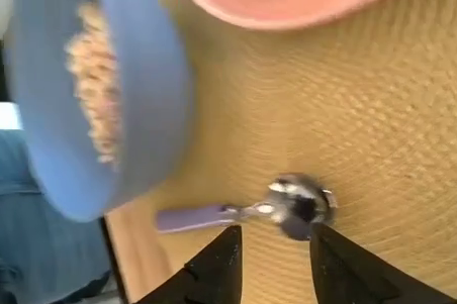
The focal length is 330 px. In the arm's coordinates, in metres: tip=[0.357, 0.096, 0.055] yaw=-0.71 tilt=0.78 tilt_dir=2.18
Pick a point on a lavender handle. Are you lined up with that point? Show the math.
Lavender handle: at (198, 216)
Spot straight below the gripper: (359, 205)
Error right in the image ≈ -0.108 m
Error up in the image ≈ -0.026 m
Image right, in the arm's axes = (cos(yaw), sin(yaw)) = (cos(-0.71), sin(-0.71)) = (0.758, -0.652)
Image up, in the arm's axes = (-sin(yaw), cos(yaw)) = (0.652, 0.758)
Move = error right × image right + error up × image up = -0.108 × (0.758, -0.652) + (-0.026) × (0.652, 0.758) = (-0.099, 0.051) m
Target = tip + move = (0.357, 0.096) + (-0.099, 0.051) = (0.258, 0.147) m
Length of the move = √((-0.099)² + 0.051²) = 0.111 m
Lined up (within 0.02 m)? 0.111 ≥ 0.02, so no
